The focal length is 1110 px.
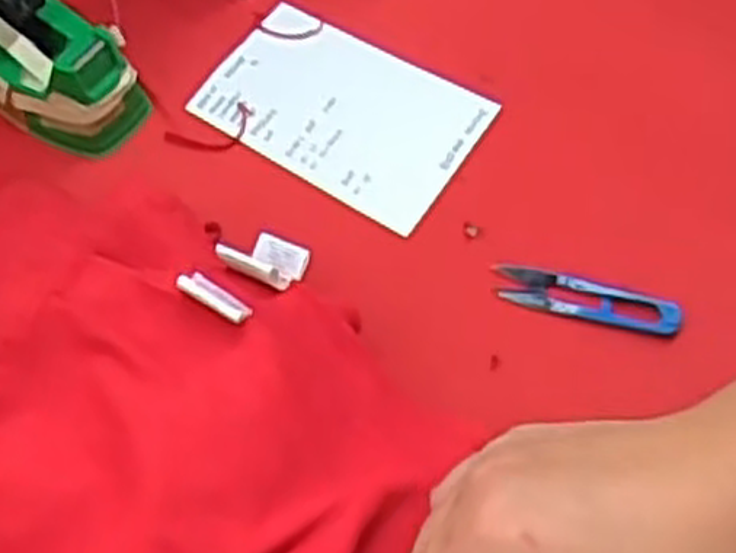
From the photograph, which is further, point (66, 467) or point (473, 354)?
point (473, 354)

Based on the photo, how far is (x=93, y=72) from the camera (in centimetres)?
62.3

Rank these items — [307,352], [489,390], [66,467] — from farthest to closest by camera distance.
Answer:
1. [489,390]
2. [307,352]
3. [66,467]

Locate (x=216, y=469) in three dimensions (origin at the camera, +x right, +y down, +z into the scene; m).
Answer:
(-0.064, 0.081, 0.481)

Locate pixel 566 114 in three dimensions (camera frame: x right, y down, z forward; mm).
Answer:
(127, -103, 698)

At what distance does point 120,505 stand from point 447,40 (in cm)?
37.5

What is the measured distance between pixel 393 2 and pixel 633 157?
186 millimetres

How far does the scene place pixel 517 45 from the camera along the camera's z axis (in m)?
0.719

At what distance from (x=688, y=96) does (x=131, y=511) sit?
45.1cm

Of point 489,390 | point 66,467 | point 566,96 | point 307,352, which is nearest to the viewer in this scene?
point 66,467

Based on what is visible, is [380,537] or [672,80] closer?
[380,537]

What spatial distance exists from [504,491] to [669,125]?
41.7cm

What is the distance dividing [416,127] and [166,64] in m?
0.172

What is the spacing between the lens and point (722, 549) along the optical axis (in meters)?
0.342

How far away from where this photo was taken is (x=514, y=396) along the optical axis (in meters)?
0.601

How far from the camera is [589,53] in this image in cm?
72.5

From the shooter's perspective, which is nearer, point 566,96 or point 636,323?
point 636,323

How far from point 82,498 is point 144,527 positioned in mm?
31

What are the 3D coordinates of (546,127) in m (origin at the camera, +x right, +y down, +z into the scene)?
(0.111, -0.093, 0.685)

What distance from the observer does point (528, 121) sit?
0.679 metres

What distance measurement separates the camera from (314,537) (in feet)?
1.607

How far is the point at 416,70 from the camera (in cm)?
69.5

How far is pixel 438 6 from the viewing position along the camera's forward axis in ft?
2.363
